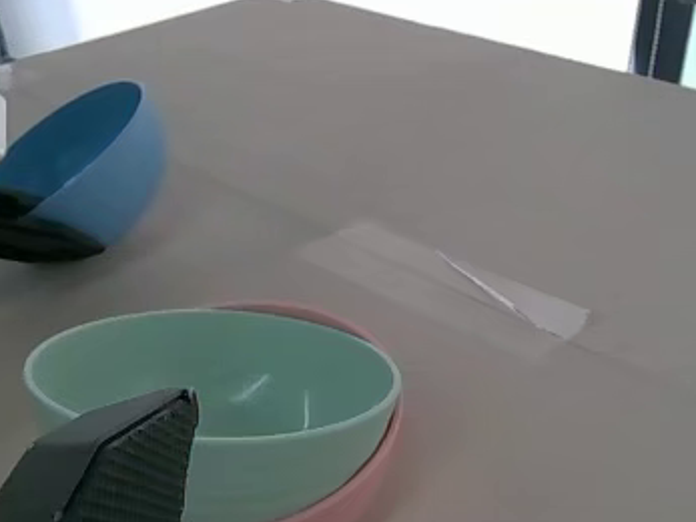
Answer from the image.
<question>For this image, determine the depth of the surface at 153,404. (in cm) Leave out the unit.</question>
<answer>9.4</answer>
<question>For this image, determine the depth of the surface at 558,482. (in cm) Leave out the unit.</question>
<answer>33.1</answer>
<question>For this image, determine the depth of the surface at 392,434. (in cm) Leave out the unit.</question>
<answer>30.4</answer>
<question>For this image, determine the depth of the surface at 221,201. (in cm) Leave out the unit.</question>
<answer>56.2</answer>
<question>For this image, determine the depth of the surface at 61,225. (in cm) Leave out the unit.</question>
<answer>44.5</answer>
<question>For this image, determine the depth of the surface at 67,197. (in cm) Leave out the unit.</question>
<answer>43.9</answer>
